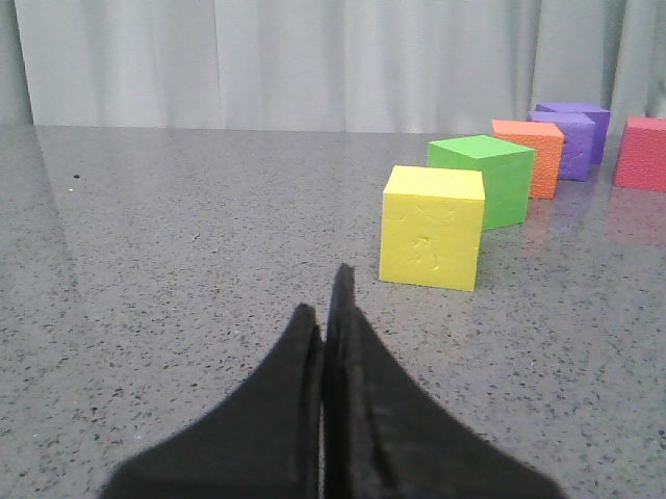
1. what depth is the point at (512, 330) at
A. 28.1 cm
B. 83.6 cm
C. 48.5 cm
A
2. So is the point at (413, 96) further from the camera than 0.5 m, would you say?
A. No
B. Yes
B
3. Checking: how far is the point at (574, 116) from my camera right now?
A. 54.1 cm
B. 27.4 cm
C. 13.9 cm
A
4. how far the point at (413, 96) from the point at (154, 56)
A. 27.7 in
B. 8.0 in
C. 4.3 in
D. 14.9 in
D
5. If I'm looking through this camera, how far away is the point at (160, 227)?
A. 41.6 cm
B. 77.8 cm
A
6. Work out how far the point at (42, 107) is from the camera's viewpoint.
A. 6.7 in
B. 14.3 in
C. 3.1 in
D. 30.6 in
D
